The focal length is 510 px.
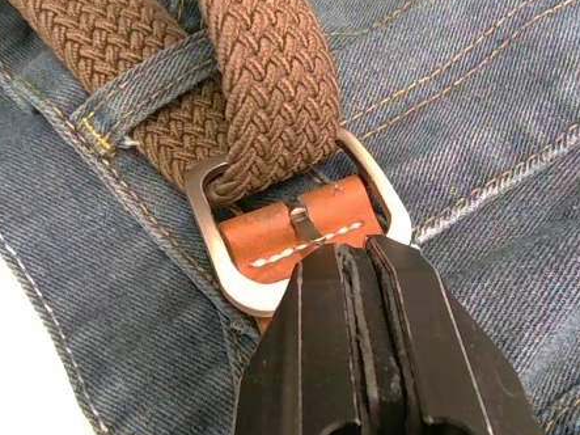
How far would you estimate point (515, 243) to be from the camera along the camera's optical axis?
111mm

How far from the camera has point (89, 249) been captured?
0.122 metres

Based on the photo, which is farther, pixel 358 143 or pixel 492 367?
pixel 358 143

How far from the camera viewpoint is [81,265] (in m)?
0.121

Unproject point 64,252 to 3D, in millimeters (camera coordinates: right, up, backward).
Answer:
(-52, -8, -122)

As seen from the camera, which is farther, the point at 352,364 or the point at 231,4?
the point at 231,4

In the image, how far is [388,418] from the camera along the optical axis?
5.9cm

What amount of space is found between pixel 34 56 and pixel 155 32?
42mm

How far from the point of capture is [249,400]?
61mm

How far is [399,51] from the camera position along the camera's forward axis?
5.56 inches

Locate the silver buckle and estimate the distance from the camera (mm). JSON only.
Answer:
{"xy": [300, 224], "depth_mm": 109}

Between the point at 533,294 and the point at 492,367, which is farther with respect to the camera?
the point at 533,294

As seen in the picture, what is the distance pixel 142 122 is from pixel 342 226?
0.052 meters

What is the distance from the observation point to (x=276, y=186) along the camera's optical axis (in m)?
0.125

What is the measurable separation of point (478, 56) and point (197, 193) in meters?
0.084

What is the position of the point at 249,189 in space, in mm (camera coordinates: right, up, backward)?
(-9, 6, -116)

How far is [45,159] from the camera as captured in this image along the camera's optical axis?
13.4cm

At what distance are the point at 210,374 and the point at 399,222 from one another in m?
0.051
